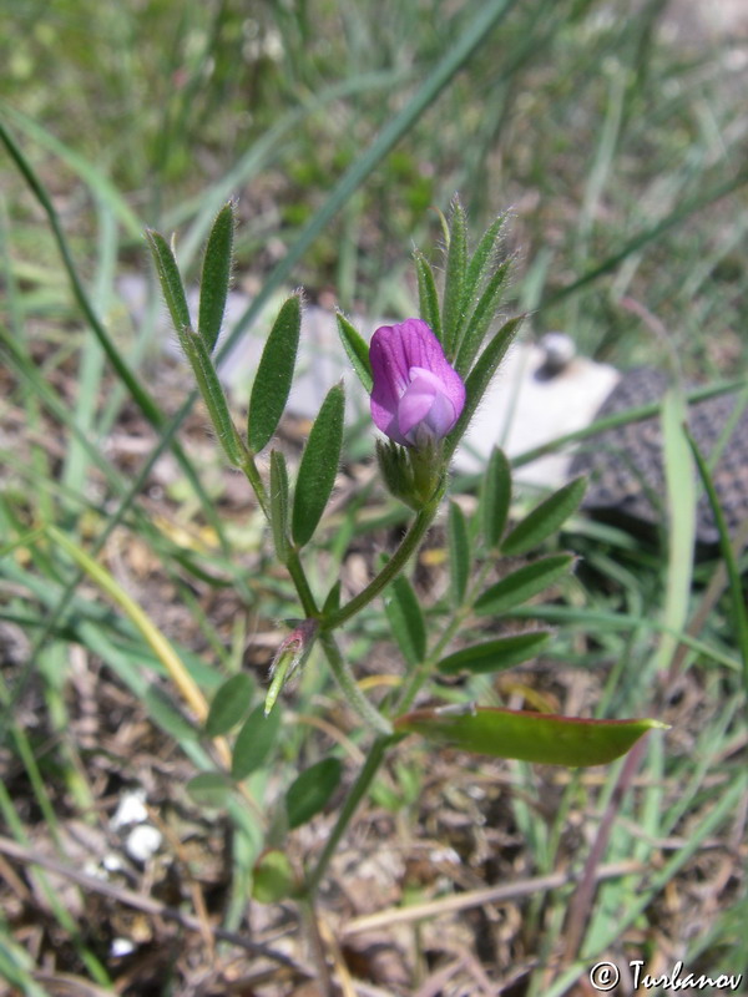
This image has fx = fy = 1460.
Would you mind estimating how wide the purple flower is? In cm, please.
Answer:
0.9 cm
